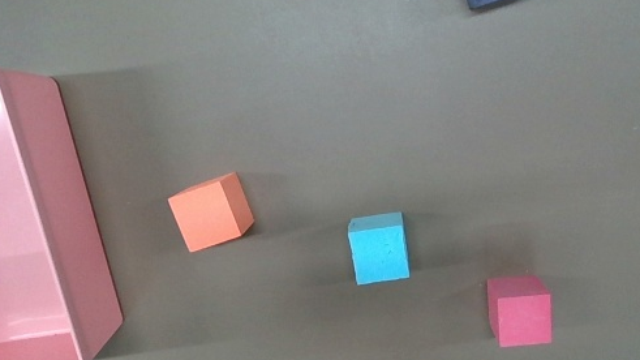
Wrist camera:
> For a 0.06 m opening, is the orange block seen at 211,211 narrow enough? Return a boolean.
false
> How far back from the lens is the pink bin seen at 41,308 (m)?
0.610 m
